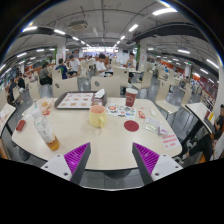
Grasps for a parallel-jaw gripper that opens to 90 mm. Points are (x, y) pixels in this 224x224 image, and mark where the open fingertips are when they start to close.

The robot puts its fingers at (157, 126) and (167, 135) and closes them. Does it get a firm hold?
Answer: Yes

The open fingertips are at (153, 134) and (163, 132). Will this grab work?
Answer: No

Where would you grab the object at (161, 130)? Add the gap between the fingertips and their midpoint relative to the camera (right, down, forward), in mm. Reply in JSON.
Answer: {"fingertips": [[156, 127], [167, 136]], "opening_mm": 89, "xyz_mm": [301, 122, 454]}

